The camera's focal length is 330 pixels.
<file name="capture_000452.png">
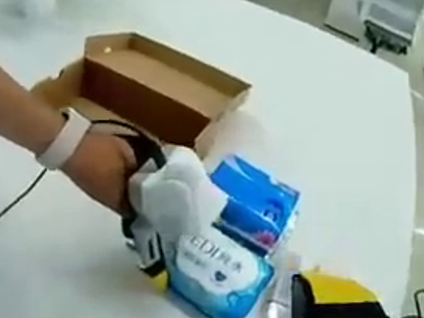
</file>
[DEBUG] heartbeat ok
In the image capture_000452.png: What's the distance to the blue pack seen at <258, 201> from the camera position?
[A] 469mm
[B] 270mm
[A]
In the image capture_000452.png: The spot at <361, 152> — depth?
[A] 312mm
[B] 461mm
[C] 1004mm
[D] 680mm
[D]
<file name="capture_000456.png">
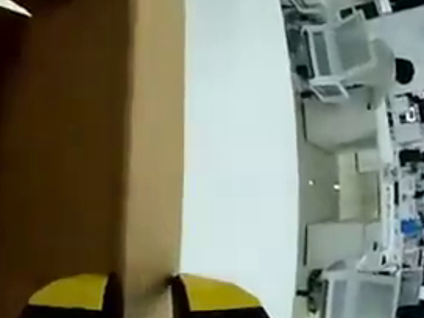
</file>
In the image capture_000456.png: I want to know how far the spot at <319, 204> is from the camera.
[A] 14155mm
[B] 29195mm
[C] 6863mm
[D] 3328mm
[D]
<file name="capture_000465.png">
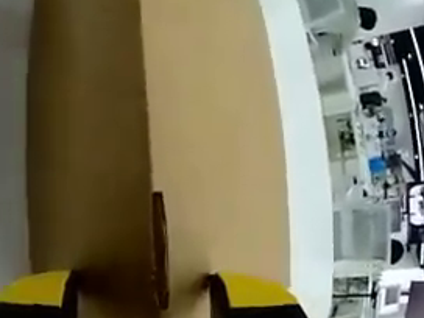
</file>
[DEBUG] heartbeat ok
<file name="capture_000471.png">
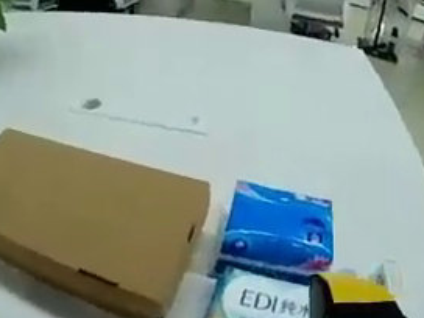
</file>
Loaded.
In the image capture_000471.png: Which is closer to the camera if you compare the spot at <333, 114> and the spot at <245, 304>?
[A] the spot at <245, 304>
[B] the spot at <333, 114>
[A]
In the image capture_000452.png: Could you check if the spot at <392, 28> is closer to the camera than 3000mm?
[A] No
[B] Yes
[B]
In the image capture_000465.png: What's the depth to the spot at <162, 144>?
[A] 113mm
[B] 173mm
[A]
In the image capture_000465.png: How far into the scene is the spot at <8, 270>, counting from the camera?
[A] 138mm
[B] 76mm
[A]
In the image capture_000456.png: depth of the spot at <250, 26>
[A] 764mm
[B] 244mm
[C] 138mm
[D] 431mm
[A]
